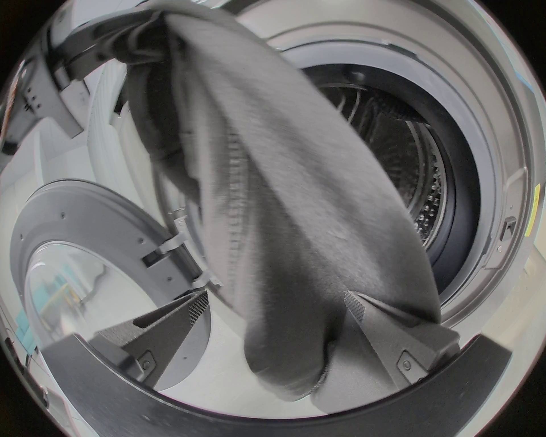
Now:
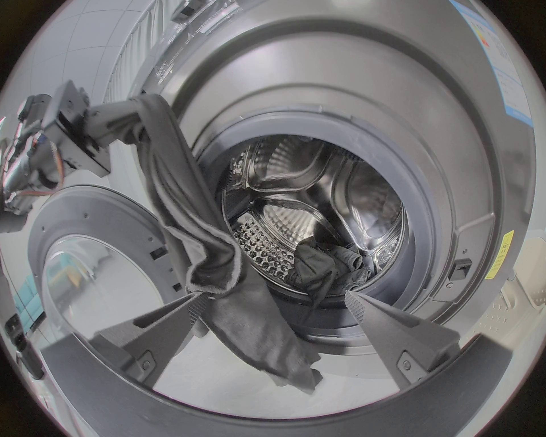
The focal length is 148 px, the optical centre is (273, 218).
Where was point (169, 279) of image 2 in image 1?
[168, 291]
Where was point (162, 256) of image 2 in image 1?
[158, 262]
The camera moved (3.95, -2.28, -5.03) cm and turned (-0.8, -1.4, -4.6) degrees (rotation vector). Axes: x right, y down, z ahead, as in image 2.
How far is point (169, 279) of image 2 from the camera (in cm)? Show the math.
Match in image 1: (168, 291)
Lens distortion: too large to triangulate
Depth by eye ≈ 22.8 cm
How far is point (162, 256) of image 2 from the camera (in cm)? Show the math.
Match in image 1: (158, 262)
Lens distortion: too large to triangulate
Depth by eye ≈ 21.9 cm
